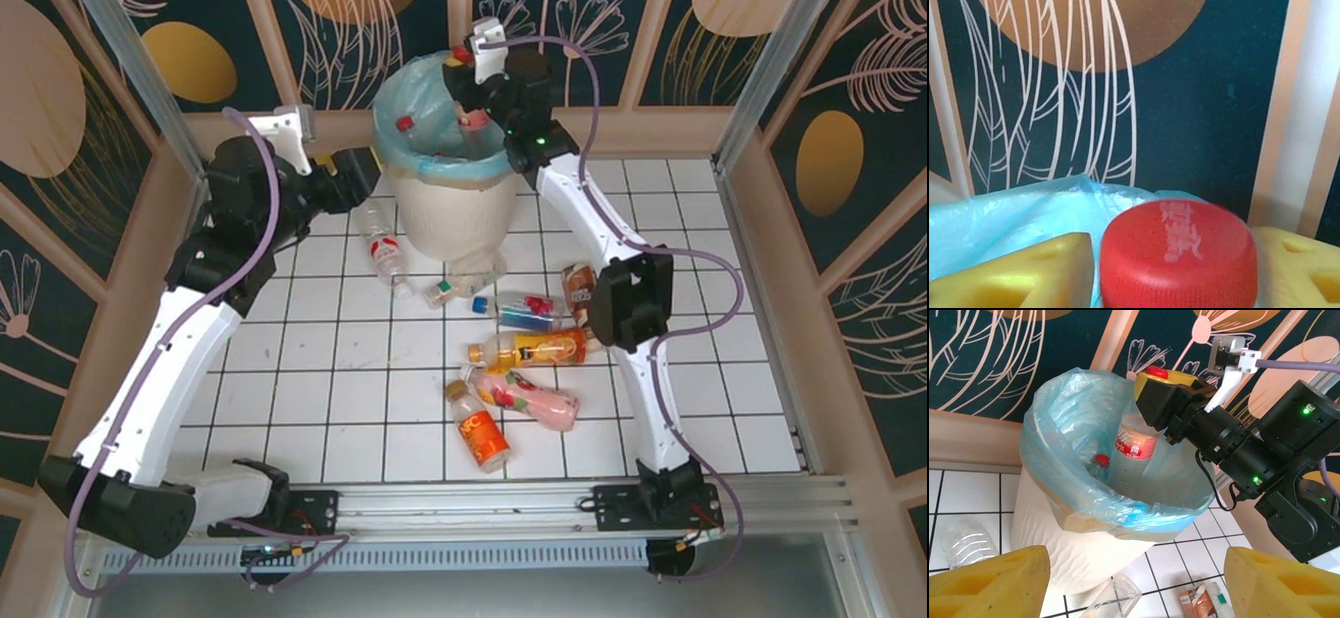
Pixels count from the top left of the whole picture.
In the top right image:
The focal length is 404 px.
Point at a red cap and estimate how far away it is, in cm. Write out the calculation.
Position in the image: (1179, 261)
Endpoints: (1099, 270), (1257, 270)
Size in the image = 1257 - 1099 = 158 px
Actual size ≈ 2.9 cm
Depth = focal length · actual size / size in the image = 404 · 2.9 / 158 = 7.4 cm
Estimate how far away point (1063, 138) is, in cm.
33.9
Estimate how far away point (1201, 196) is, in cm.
28.3
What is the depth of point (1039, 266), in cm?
7.2
